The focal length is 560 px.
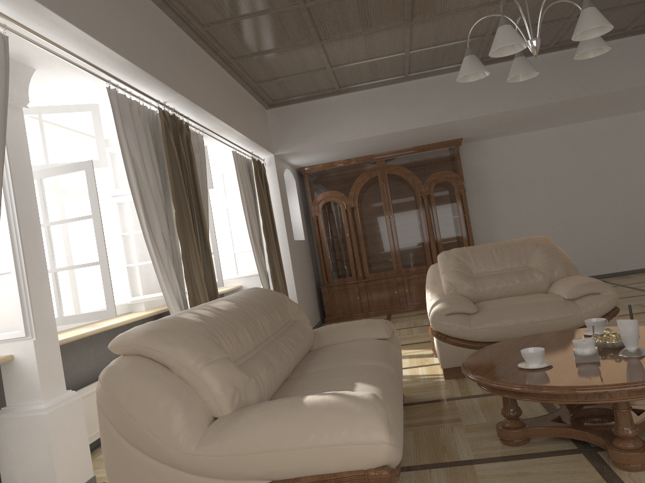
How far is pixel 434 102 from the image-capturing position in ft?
21.3

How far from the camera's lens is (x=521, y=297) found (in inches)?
164

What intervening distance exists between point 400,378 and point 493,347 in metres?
0.58

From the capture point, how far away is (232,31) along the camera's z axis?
175 inches

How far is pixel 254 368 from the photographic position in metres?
2.34

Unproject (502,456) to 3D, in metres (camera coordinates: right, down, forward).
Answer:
(0.83, 0.99, 2.57)

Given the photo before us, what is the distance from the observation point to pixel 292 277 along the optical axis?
674cm

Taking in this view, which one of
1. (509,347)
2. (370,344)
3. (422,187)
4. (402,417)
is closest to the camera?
(402,417)

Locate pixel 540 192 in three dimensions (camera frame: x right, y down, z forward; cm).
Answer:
(322, -72, 825)

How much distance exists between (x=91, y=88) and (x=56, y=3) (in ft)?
3.37

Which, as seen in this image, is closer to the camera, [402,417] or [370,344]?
[402,417]

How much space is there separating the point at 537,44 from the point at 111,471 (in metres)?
2.57

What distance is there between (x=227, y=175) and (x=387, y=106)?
210 cm

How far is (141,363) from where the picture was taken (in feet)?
6.65

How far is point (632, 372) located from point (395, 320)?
513 centimetres

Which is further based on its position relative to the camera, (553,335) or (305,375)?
(553,335)

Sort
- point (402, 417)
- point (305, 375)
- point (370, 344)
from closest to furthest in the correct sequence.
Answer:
point (402, 417)
point (305, 375)
point (370, 344)

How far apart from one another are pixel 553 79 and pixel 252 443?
19.2 ft

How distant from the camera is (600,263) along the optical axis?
26.7ft

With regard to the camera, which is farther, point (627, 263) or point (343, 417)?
point (627, 263)

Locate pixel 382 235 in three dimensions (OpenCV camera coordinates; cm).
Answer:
(85, -9, 802)

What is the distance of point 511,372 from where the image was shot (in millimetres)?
2498

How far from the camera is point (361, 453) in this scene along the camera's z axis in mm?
1767
